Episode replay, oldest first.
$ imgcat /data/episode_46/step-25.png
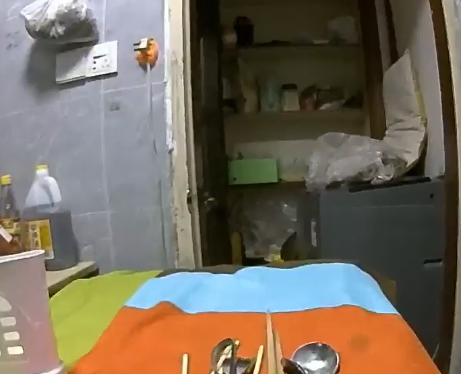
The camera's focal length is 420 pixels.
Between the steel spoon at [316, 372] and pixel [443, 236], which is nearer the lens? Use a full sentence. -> Of the steel spoon at [316, 372] and pixel [443, 236], the one nearer the lens is the steel spoon at [316, 372].
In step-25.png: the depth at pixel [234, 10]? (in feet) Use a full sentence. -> The distance from the camera to pixel [234, 10] comes out to 7.4 feet.
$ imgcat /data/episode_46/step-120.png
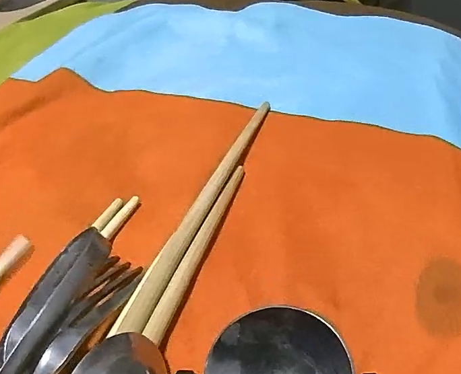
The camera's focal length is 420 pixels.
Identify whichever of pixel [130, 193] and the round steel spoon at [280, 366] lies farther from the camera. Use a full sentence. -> From the camera's viewpoint, the farther of pixel [130, 193] and the round steel spoon at [280, 366] is pixel [130, 193].
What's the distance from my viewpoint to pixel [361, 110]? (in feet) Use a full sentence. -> Measured from the camera, pixel [361, 110] is 0.7 feet away.
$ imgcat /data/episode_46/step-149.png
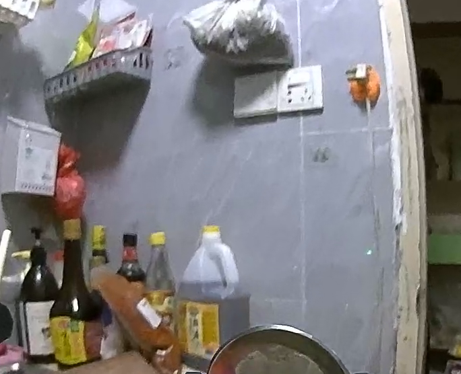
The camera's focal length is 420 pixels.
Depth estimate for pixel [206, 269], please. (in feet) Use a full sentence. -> Relative to the camera, pixel [206, 269] sits at a depth of 2.3 feet.
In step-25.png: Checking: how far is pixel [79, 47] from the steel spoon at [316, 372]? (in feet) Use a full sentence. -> The steel spoon at [316, 372] lies at a distance from pixel [79, 47] of about 3.2 feet.
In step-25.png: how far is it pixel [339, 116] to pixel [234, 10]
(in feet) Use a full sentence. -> The direct distance between pixel [339, 116] and pixel [234, 10] works out to 2.8 feet.
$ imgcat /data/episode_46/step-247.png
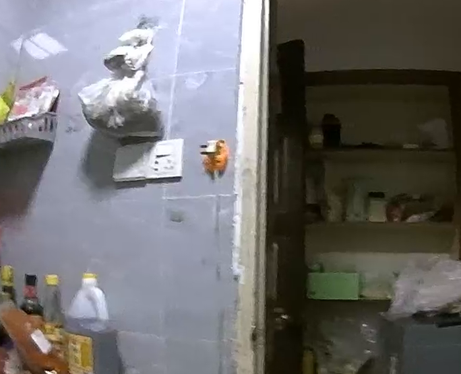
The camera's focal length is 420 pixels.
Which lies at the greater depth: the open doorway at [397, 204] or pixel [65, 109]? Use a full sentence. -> Depth comparison of the open doorway at [397, 204] and pixel [65, 109]: the farther is the open doorway at [397, 204].
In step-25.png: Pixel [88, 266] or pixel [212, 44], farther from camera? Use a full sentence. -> Seen from the camera, of pixel [88, 266] and pixel [212, 44] the further one is pixel [212, 44].
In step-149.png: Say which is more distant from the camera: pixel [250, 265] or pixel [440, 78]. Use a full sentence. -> Of the pair pixel [250, 265] and pixel [440, 78], the one farther out is pixel [440, 78].
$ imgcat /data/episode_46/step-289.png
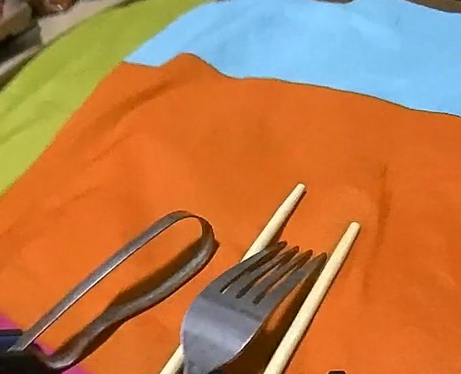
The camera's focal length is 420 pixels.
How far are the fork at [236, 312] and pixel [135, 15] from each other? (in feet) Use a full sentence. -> Taking depth into account, the fork at [236, 312] and pixel [135, 15] are 1.3 feet apart.
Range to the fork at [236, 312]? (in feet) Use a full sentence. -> Seen from the camera, the fork at [236, 312] lies at a depth of 0.4 feet.
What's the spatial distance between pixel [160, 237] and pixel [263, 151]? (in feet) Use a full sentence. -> The estimated distance from pixel [263, 151] to pixel [160, 237] is 0.2 feet.
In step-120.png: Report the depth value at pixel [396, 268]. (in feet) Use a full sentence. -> Along the camera's viewing axis, pixel [396, 268] is 0.4 feet out.
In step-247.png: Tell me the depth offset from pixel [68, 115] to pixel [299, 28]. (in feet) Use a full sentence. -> Taking pixel [68, 115] as the reference, pixel [299, 28] is farther away by 3.5 feet.
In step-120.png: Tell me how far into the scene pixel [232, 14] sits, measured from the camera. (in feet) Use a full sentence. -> Measured from the camera, pixel [232, 14] is 1.1 feet away.
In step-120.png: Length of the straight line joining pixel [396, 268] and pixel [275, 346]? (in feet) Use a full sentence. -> Between pixel [396, 268] and pixel [275, 346], the distance is 0.2 feet.
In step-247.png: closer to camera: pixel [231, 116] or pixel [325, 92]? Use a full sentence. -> Pixel [231, 116] and pixel [325, 92] differ in depth, and the closer of them is pixel [231, 116].
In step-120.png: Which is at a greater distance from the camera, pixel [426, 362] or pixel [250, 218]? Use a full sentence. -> Between pixel [426, 362] and pixel [250, 218], the more distant from the lens is pixel [250, 218].
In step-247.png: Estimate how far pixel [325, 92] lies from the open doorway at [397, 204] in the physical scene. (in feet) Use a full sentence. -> Measured point to point, the open doorway at [397, 204] and pixel [325, 92] are 2.4 feet apart.
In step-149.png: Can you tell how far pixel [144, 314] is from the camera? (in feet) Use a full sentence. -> From the lens, pixel [144, 314] is about 2.2 feet away.
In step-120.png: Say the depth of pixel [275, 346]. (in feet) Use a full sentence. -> The camera sees pixel [275, 346] at a depth of 0.3 feet.
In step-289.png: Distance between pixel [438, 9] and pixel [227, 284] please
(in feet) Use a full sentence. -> The distance separating pixel [438, 9] and pixel [227, 284] is roughly 1.1 feet.
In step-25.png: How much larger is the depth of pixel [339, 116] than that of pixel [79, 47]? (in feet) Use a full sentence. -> Behind pixel [79, 47], at a greater camera distance, sits pixel [339, 116], by 4.1 feet.
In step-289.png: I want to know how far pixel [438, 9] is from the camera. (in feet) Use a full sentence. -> Pixel [438, 9] is at a depth of 1.0 feet.
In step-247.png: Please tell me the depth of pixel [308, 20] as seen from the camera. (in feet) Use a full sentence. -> The camera sees pixel [308, 20] at a depth of 6.7 feet.
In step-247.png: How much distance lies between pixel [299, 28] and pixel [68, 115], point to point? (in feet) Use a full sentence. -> The straight-line distance between pixel [299, 28] and pixel [68, 115] is 4.9 feet.
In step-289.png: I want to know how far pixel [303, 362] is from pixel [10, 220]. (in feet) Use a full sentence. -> The direct distance between pixel [303, 362] and pixel [10, 220] works out to 0.6 feet.
